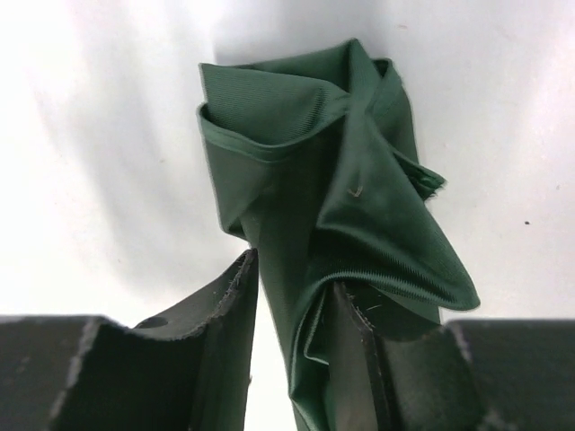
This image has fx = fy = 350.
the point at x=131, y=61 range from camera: 6.8 inches
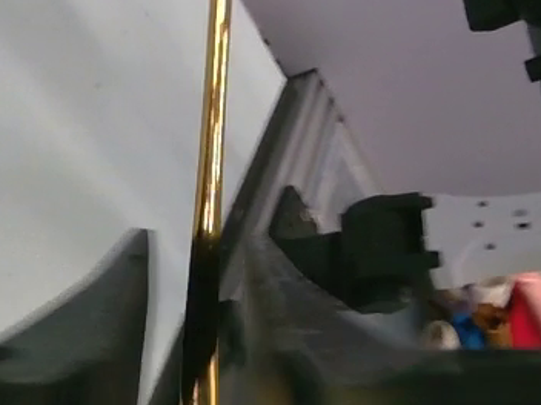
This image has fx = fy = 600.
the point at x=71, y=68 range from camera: 15.8 inches
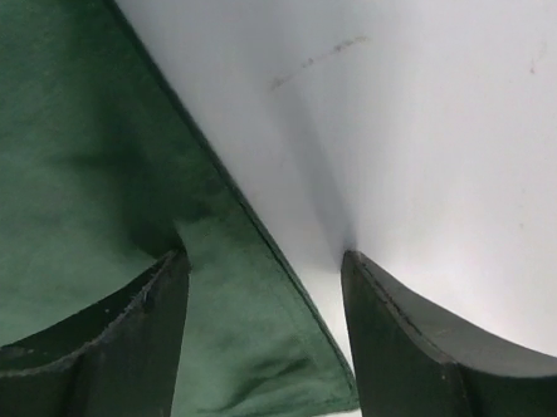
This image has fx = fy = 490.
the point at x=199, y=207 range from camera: 5.8 inches
